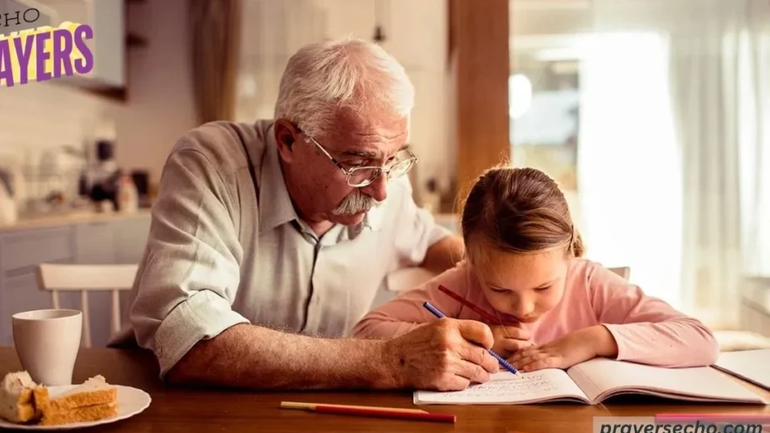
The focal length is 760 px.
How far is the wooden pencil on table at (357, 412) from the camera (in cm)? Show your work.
Edge pixels: (279, 405), (455, 418)
Real span ≈ 23.2 cm
Span in the image = √((455 - 279)² + (418 - 405)²) = 176 px
Distance = focal length · real span / span in the image = 760 · 23.2 / 176 = 100.2 cm
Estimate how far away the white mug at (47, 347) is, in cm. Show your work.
Edge pixels: (48, 308), (48, 386)
Real span ≈ 11.0 cm
Span in the image = 386 - 308 = 78 px
Distance = focal length · real span / span in the image = 760 · 11.0 / 78 = 107.2 cm
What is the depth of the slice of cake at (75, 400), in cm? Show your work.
Edge pixels: (35, 407), (117, 392)
Real span ≈ 10.5 cm
Span in the image = √((117 - 35)² + (407 - 392)²) = 83 px
Distance = focal length · real span / span in the image = 760 · 10.5 / 83 = 96.1 cm
